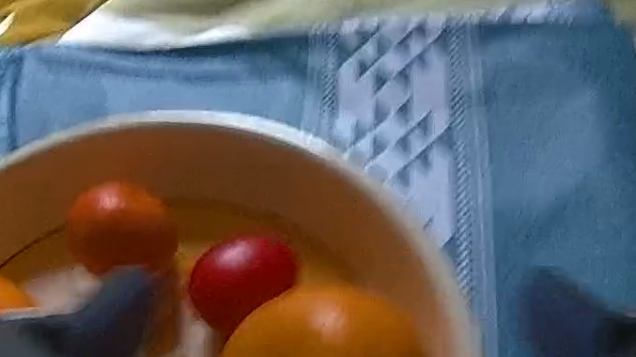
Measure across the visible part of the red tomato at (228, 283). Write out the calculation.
True span ≈ 3.4 cm
Opposite edges: (195, 310), (283, 242)
Span in the image = √((283 - 195)² + (310 - 242)²) = 111 px
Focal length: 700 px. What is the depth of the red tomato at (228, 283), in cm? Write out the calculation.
Depth = focal length · true span / span in the image = 700 · 3.4 / 111 = 21.4 cm
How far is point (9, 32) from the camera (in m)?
0.692
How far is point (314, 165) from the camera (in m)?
0.227
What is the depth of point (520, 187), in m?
0.244
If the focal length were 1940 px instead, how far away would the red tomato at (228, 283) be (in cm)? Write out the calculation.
Depth = focal length · true span / span in the image = 1940 · 3.4 / 111 = 59.4 cm
